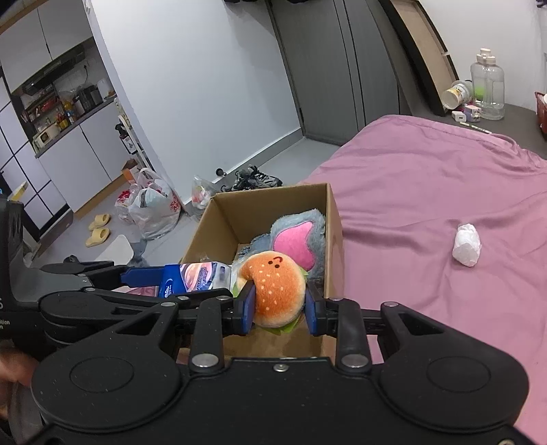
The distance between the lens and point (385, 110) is 111cm.
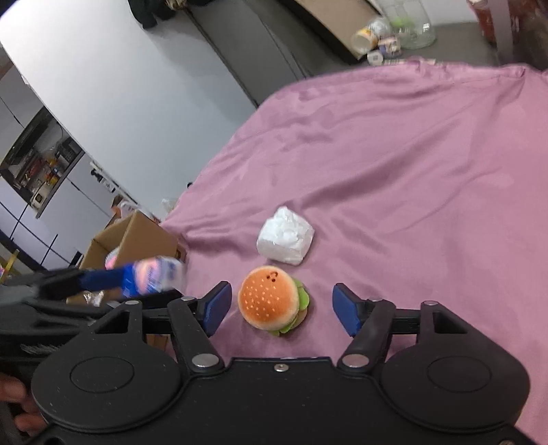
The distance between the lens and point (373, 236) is 20cm.
